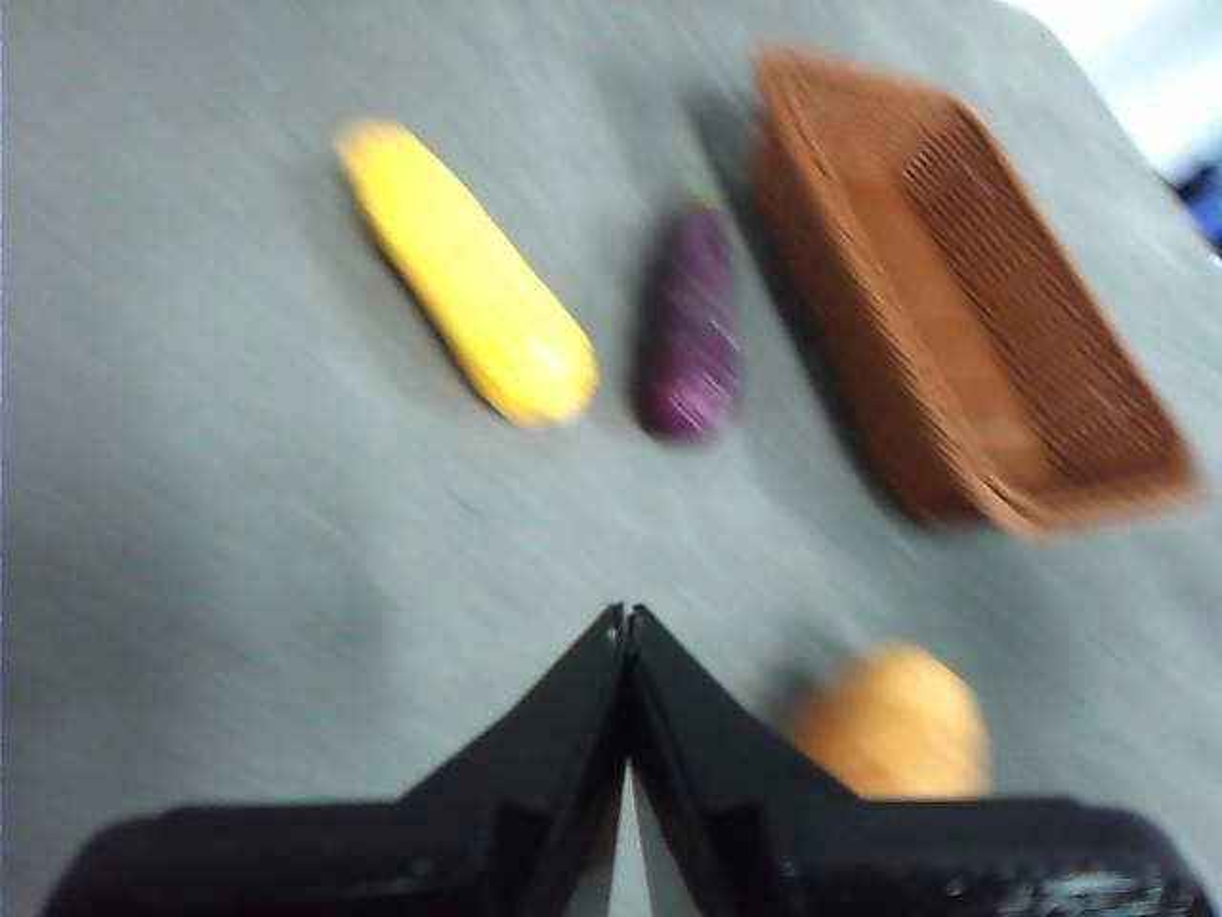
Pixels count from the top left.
**Question:** Would the yellow vegetable at (x=520, y=348) make it through a 3 cm-wide passage? Write 1 for yes and 0 for no.
**Answer:** 0

**Question:** Depth estimate for the yellow vegetable at (x=520, y=348), please.
**Answer:** roughly 30.7 cm

